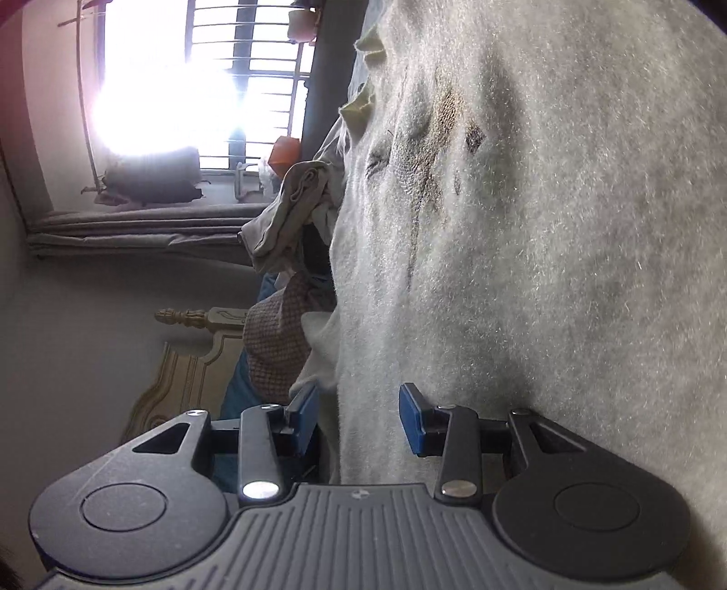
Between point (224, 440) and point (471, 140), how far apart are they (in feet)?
0.431

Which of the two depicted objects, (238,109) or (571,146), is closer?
(571,146)

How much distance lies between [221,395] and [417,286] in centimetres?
137.8

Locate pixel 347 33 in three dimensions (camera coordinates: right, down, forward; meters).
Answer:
(-0.060, -1.157, 1.060)

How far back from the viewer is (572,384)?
0.225 feet

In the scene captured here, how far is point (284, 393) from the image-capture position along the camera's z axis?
26.88 inches

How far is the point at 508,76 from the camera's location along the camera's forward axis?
0.087 m

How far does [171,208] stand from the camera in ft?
5.231

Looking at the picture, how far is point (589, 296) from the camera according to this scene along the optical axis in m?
0.065

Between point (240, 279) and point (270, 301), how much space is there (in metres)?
1.130

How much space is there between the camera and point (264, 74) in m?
1.729

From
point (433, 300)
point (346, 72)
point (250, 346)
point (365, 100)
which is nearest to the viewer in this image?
point (433, 300)

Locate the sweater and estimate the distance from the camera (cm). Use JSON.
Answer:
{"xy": [545, 226], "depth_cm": 8.0}

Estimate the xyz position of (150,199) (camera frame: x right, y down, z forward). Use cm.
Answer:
(-134.3, -70.7, 176.1)

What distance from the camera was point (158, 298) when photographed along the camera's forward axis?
159.9 centimetres

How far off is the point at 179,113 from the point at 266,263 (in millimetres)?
2120

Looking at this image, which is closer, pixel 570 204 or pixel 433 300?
pixel 570 204

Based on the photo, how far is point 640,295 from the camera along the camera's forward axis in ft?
0.165
